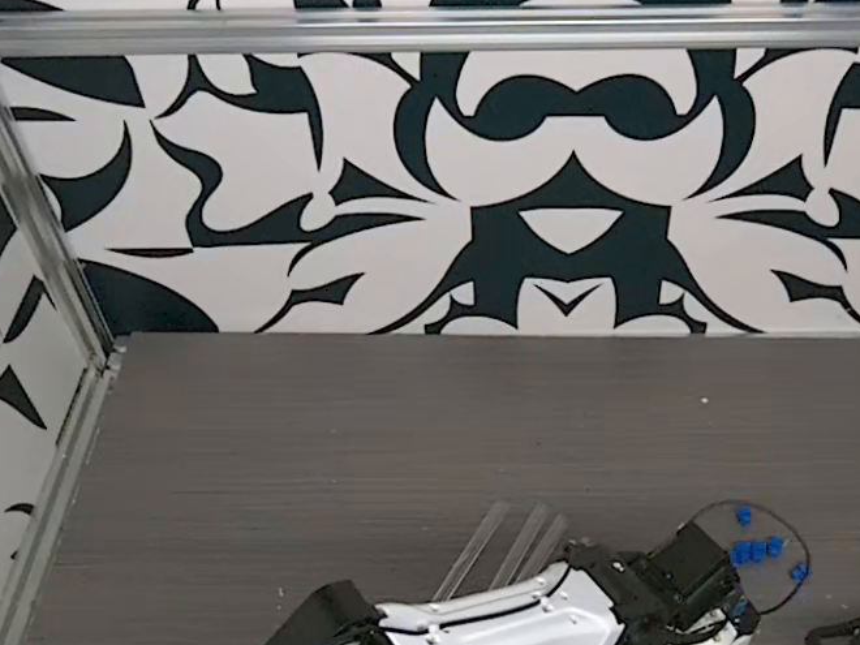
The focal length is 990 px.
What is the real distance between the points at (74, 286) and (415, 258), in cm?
41.0
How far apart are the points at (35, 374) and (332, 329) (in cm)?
35.1
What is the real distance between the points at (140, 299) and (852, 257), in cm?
88.8
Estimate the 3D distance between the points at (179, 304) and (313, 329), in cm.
16.9
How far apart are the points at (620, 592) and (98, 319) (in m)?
0.882
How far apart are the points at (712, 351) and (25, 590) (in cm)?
85.4
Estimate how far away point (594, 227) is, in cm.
117.6
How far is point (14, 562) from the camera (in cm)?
109.7
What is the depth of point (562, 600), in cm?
63.0
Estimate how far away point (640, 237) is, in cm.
118.1
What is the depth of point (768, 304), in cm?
125.8
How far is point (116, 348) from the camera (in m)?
1.266
